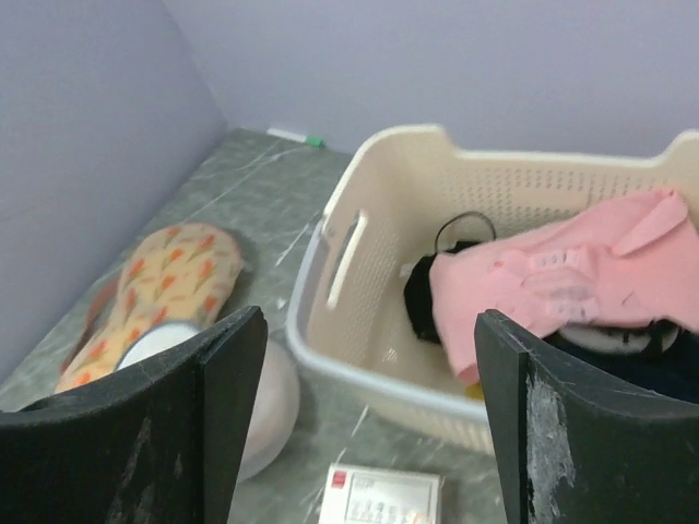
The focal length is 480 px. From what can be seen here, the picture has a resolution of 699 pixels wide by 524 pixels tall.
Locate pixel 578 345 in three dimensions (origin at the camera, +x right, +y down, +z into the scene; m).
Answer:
(0.212, 0.077, 0.421)

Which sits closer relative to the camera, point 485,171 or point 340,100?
point 485,171

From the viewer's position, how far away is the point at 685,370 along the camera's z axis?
1.230 ft

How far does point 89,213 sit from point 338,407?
0.509 metres

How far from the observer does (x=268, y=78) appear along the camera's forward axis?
75.3 cm

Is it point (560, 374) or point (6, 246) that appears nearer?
point (560, 374)

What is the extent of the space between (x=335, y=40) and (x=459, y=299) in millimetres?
369

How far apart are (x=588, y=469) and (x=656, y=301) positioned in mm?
443

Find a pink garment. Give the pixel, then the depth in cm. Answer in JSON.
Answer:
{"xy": [583, 278], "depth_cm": 45.5}

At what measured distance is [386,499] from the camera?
1.439 ft

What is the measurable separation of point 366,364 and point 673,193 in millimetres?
344

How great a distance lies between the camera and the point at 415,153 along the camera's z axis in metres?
0.487

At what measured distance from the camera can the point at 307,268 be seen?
0.409 m

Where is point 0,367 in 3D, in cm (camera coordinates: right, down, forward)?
(-50.2, 15.2, 72.3)

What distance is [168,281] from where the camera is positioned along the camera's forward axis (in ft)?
2.168

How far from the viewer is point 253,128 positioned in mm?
890

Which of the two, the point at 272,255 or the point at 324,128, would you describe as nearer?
the point at 272,255

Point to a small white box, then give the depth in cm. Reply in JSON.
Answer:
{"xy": [381, 497], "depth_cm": 44.1}

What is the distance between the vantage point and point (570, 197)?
470 millimetres
